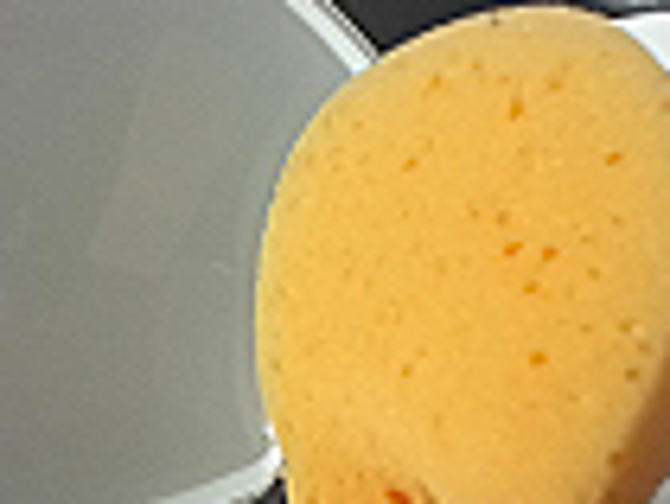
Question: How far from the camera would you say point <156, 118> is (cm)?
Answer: Point <156, 118> sits about 30 cm away.

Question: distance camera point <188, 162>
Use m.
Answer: About 0.32 m.

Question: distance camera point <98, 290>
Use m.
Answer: That's 0.32 m.

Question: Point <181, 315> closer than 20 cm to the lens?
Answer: No.

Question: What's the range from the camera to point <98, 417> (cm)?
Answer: About 34 cm from the camera.

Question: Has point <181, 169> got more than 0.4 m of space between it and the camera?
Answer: No.

